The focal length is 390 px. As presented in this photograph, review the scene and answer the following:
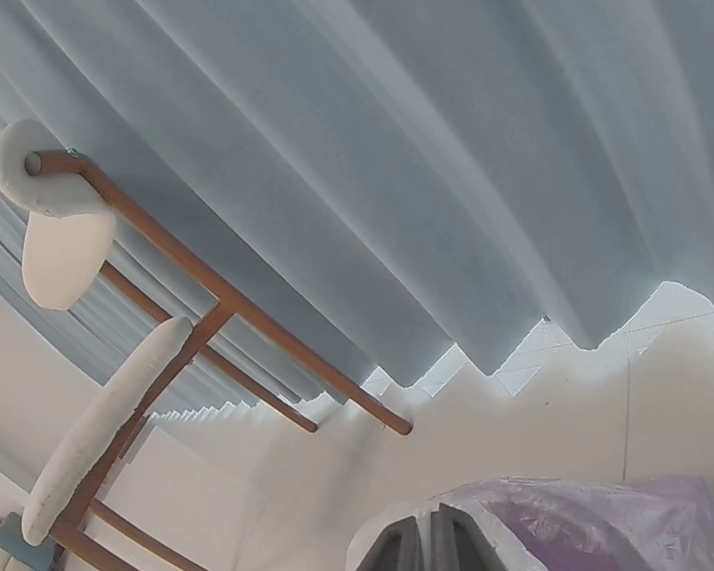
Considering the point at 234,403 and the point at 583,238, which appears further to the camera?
the point at 234,403

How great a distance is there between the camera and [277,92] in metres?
0.44

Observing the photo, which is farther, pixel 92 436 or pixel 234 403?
pixel 234 403

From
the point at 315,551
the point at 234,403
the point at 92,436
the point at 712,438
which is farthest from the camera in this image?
the point at 234,403

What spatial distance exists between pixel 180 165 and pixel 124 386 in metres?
0.33

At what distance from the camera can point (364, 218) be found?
0.49 m

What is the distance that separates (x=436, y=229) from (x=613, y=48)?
0.30 m

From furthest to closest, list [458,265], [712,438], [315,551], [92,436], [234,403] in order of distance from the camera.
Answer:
[234,403], [315,551], [458,265], [92,436], [712,438]

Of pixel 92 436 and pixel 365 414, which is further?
pixel 365 414

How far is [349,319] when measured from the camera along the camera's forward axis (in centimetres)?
67.5

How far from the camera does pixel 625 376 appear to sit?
1.370 ft

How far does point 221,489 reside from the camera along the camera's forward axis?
43.87 inches

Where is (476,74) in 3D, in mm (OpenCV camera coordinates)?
(106, -204, 334)

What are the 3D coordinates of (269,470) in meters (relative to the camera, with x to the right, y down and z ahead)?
(-0.250, 0.486, 0.971)

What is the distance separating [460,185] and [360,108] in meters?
0.16

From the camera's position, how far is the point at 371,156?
18.65 inches

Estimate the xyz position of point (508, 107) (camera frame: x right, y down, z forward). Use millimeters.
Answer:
(142, -180, 345)

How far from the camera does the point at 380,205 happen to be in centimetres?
48.7

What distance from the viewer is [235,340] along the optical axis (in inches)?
36.26

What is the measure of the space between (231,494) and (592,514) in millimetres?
1134

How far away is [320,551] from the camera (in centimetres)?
60.3

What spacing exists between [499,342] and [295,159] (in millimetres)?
393

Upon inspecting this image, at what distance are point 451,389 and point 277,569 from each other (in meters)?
0.50
